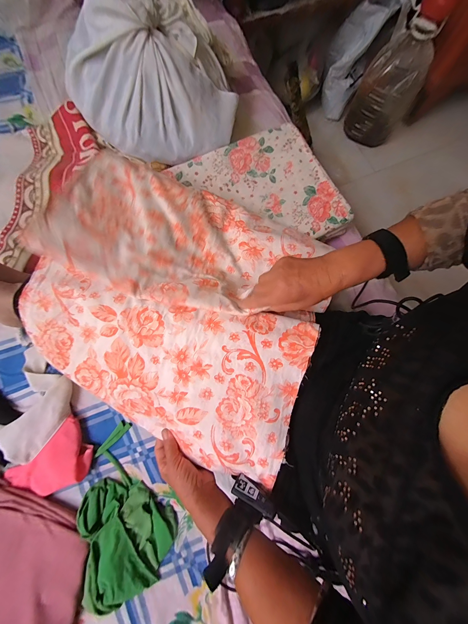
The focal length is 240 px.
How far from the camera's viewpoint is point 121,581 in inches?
16.07

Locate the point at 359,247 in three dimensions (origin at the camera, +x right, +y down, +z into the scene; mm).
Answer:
(175, -90, 330)

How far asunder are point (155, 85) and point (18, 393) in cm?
69.9

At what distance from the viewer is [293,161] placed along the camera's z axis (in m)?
0.572

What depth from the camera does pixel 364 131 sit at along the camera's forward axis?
51.51 inches

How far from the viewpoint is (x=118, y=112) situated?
1.602 feet

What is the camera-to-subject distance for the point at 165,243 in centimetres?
43.0

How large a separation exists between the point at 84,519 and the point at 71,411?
19.2 cm

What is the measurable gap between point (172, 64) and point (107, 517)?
2.830ft

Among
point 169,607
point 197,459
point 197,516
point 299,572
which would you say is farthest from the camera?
point 169,607

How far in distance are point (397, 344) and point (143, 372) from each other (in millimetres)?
355

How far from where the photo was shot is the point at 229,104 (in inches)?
21.01

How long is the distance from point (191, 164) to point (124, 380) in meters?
0.487

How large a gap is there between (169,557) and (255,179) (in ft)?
2.608

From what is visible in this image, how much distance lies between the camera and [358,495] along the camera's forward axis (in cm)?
19.7

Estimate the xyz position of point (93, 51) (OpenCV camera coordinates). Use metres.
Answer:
(-0.260, -0.482, 0.439)

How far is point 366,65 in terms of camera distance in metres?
1.196

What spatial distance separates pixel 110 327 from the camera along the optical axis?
39.6 cm

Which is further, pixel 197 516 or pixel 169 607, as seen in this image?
pixel 169 607

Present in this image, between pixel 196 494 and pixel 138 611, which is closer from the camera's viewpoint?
pixel 196 494

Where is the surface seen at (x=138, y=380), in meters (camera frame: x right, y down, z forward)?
(-0.159, 0.114, 0.394)

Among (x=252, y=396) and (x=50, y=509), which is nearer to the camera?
(x=252, y=396)

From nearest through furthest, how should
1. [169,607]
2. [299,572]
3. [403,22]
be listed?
1. [299,572]
2. [169,607]
3. [403,22]
